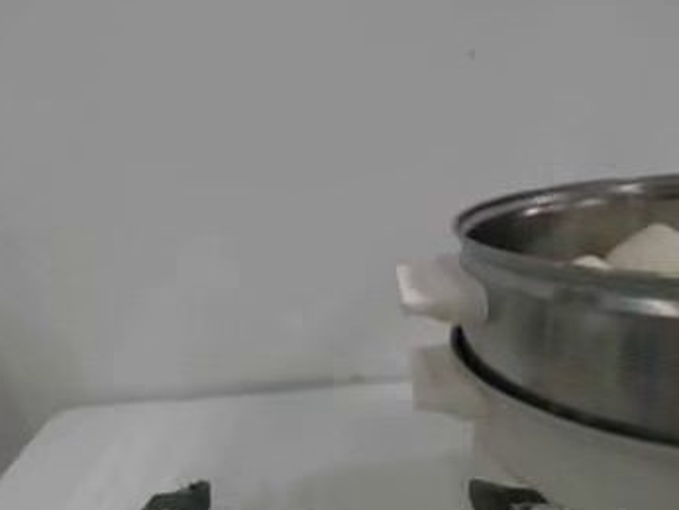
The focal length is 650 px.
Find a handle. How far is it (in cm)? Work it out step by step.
Location: (440, 291)
Edge pixels: (401, 296), (483, 286)
Size in the image = sqrt((483 - 401)^2 + (296 - 286)^2) = 83 px
Actual size: about 4.4 cm
Depth = focal length * actual size / size in the image = 650 * 4.4 / 83 = 34.5 cm
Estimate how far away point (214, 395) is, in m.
0.718
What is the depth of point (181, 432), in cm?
64.3
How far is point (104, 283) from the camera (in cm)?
68.0
